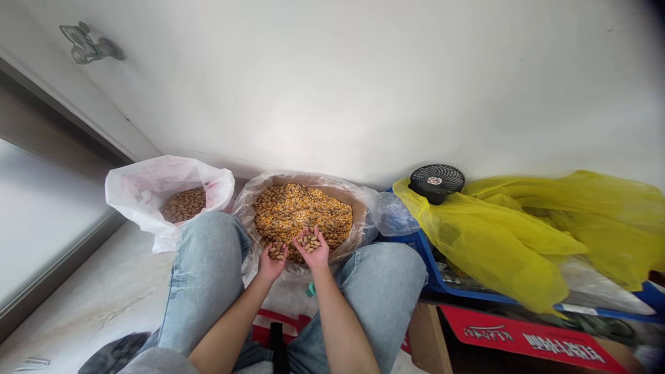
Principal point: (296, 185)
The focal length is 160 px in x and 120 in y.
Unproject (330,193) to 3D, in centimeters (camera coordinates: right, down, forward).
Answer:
(16.2, 5.0, 78.9)

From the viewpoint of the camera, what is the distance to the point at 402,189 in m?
0.580

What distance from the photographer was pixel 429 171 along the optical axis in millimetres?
575

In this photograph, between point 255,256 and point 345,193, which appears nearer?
point 255,256

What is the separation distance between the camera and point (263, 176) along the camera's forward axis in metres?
0.682

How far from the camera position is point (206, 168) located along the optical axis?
64.8 centimetres

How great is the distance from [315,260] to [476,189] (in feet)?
2.153

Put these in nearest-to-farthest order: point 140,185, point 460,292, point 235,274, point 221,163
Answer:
point 235,274
point 460,292
point 140,185
point 221,163

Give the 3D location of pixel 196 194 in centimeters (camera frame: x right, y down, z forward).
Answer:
(-50.3, 5.8, 82.6)

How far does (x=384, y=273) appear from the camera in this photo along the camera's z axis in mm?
343

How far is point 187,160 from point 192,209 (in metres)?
0.321

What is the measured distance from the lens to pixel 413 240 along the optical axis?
0.502 m

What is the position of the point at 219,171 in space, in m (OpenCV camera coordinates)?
(-0.317, -0.078, 0.674)

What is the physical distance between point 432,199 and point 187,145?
38.72 inches

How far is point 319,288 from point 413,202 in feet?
1.409

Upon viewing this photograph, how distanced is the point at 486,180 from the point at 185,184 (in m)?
1.207

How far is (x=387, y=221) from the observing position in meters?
0.549

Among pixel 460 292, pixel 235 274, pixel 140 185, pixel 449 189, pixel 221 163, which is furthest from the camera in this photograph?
pixel 221 163

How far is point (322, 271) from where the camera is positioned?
16.06 inches

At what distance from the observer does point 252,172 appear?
2.744 ft

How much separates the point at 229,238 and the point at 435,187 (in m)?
0.677

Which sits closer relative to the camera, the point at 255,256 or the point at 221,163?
the point at 255,256

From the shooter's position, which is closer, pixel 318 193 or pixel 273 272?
pixel 273 272
